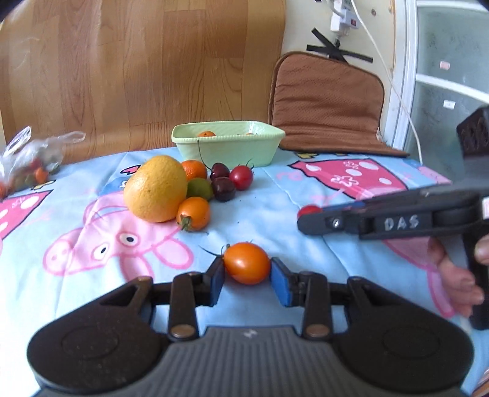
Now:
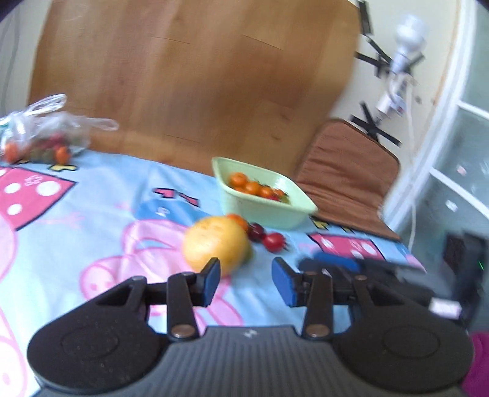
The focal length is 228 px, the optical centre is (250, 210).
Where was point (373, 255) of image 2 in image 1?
[375, 172]
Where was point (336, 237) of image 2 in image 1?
[325, 161]
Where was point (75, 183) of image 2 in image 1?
[51, 191]
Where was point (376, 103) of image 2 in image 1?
[329, 27]
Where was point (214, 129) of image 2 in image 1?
[173, 103]
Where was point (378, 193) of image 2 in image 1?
[370, 116]
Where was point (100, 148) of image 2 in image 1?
[76, 160]
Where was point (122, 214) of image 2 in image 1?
[87, 197]
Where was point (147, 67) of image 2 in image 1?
[94, 75]
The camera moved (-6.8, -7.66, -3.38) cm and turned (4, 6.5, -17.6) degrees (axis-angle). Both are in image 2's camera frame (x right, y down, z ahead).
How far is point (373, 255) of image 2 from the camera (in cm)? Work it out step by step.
In image 1: (375, 172)
Lens distortion: too large to triangulate
Estimated depth: about 42.8 cm
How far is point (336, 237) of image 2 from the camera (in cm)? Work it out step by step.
In image 1: (325, 161)
Lens distortion: too large to triangulate
Estimated depth: about 43.9 cm
